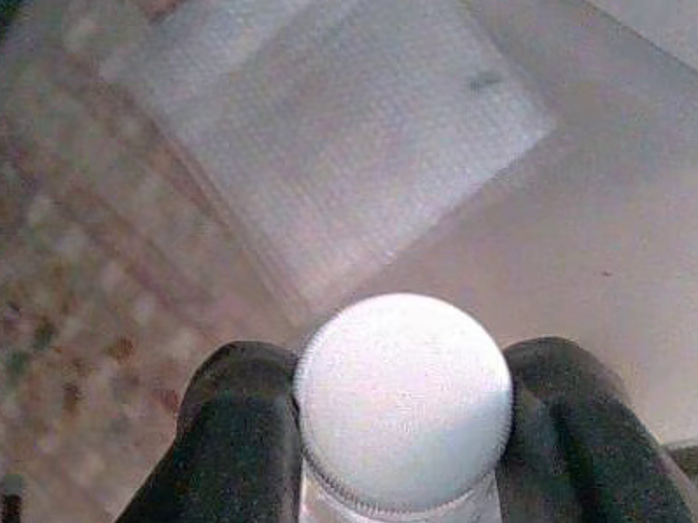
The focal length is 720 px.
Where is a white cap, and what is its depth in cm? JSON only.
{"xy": [406, 401], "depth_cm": 8.7}
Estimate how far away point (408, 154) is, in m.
0.627
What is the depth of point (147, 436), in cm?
72.4
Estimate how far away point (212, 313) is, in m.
0.691
